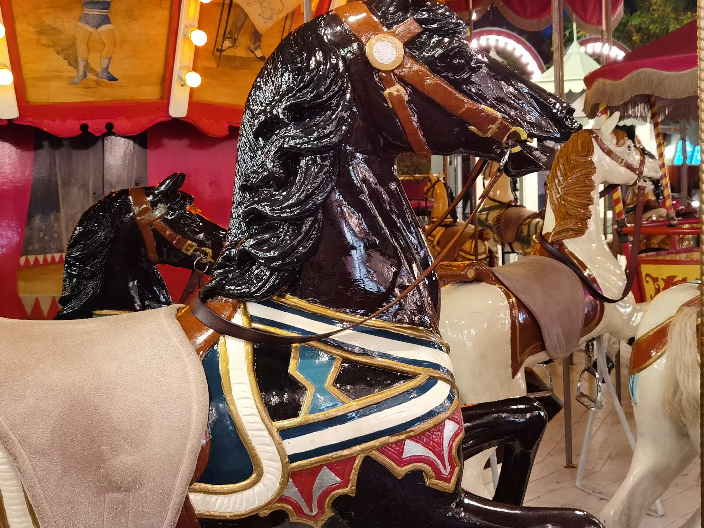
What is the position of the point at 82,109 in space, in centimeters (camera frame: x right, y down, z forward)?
(-163, -95, 445)

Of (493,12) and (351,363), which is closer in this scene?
(351,363)

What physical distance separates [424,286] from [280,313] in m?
0.30

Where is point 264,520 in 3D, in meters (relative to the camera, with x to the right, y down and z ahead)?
(-0.16, 0.47, 1.34)

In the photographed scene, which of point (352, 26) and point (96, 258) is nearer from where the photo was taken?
point (352, 26)

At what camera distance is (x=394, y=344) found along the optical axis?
53.2 inches

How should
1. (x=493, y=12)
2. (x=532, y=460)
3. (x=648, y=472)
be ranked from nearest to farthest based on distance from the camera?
(x=532, y=460) < (x=648, y=472) < (x=493, y=12)

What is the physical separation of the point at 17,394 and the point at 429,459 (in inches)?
27.9

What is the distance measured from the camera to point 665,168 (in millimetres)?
6084

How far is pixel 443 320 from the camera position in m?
2.96

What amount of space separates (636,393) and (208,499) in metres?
1.67

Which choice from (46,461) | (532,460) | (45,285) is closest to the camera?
(46,461)

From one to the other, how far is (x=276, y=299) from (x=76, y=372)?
1.17 ft

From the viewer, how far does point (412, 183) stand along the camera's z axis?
8.38 meters

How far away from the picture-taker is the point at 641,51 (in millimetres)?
4871

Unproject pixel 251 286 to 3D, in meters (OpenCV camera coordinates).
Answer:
(-0.18, 0.04, 1.34)

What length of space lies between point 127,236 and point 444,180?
15.9 feet

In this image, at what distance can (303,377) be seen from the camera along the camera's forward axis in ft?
4.30

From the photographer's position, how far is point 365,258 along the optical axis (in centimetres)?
137

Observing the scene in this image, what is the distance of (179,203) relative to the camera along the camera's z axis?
9.33 feet

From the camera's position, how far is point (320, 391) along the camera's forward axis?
1.30 meters

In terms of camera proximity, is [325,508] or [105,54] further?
[105,54]

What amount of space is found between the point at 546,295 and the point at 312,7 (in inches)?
95.4
